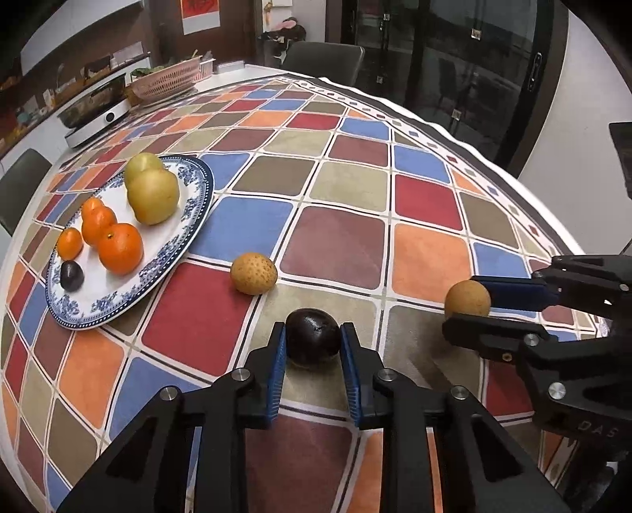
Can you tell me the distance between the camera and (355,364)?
0.085 metres

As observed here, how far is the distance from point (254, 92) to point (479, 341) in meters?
0.575

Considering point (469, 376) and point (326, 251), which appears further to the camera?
point (326, 251)

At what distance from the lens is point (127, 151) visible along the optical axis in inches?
11.57

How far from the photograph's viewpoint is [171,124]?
13.28 inches

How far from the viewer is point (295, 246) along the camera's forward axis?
0.171 m

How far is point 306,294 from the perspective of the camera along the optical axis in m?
0.149

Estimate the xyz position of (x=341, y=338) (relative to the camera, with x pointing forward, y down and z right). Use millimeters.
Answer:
(112, 33, 14)

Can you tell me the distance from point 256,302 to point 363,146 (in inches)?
8.85

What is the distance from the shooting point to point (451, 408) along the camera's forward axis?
58 mm

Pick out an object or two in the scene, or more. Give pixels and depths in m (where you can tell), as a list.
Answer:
- small dark plum (71, 275)
- pink basket (166, 79)
- blue-and-white plate (194, 221): 0.167 m
- chequered coloured cloth (344, 245): 0.172 m
- hot-pot cooker (97, 115)

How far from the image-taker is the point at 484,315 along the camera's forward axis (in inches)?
3.95

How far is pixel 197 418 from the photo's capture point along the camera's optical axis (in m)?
0.061

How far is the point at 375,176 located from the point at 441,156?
4.99 inches

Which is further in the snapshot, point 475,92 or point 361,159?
point 475,92

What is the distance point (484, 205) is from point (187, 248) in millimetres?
294

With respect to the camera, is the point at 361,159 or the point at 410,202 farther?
the point at 361,159

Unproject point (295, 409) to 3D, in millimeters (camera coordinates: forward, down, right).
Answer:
(111, 73, -9)
